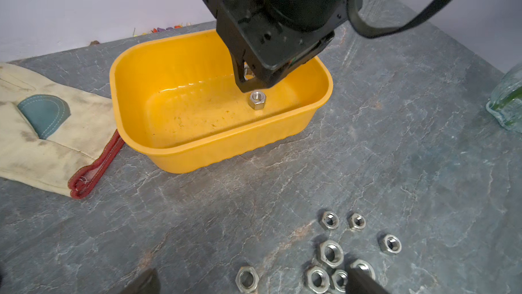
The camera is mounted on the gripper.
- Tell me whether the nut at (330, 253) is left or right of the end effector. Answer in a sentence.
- It's right for the nut at (330, 253).
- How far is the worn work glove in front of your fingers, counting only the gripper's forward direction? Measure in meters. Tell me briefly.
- About 0.156 meters, forward only.
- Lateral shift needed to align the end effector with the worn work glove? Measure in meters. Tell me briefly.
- About 0.240 meters left, I think.
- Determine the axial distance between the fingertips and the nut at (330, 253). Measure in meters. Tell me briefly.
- Around 0.086 meters to go.
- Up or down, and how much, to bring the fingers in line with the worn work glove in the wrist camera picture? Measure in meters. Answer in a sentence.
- Nudge it 0.011 meters up.
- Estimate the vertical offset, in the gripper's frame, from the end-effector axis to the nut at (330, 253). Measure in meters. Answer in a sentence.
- Move the gripper 0.083 meters down.
